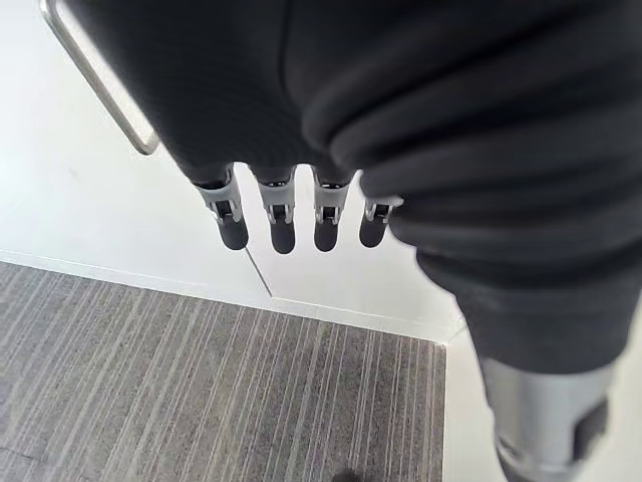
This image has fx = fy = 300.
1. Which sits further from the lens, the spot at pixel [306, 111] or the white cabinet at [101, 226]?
The white cabinet at [101, 226] is further.
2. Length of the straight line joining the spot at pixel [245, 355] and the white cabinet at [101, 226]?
37.5 cm
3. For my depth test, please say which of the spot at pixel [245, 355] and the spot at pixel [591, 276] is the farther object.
The spot at pixel [245, 355] is further.
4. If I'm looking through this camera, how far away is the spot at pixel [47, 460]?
I'd say 59.8 cm.
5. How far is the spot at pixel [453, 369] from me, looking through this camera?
59.8 cm.
